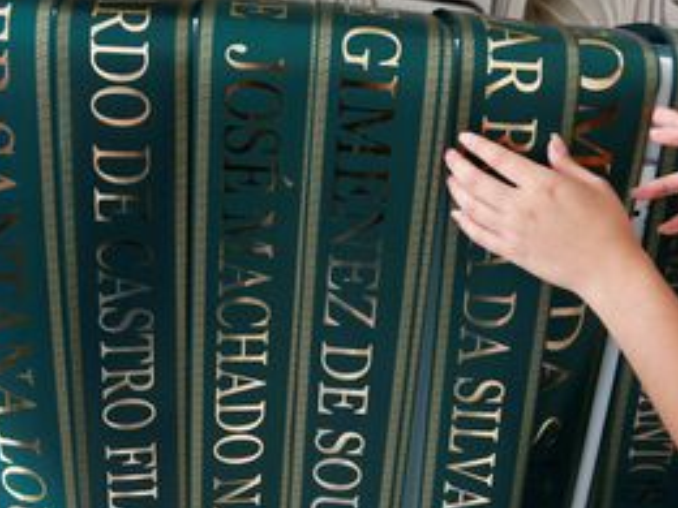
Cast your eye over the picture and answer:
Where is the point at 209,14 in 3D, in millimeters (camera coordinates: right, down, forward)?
(-92, -171, 703)

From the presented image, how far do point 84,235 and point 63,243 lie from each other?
2 centimetres

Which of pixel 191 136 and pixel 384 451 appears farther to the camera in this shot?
pixel 384 451

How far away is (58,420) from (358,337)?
26 cm

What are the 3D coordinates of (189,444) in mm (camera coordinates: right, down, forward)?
(-129, 164, 831)

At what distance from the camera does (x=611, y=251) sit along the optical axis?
2.24ft

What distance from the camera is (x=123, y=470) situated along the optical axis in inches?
32.8

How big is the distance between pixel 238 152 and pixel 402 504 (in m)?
0.36

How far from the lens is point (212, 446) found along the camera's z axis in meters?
0.83

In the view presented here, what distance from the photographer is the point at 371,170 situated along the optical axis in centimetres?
74

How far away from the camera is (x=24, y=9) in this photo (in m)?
0.68

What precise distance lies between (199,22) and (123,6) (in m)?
0.06

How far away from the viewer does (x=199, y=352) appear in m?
0.80

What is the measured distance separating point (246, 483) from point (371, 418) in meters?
0.13

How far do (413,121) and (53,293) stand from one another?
12.1 inches

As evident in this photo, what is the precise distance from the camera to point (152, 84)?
69 cm

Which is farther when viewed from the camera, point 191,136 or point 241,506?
point 241,506

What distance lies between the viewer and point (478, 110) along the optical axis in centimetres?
73

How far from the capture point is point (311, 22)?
2.33 ft

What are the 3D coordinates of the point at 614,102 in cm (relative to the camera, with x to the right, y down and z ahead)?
(21, -11, 74)
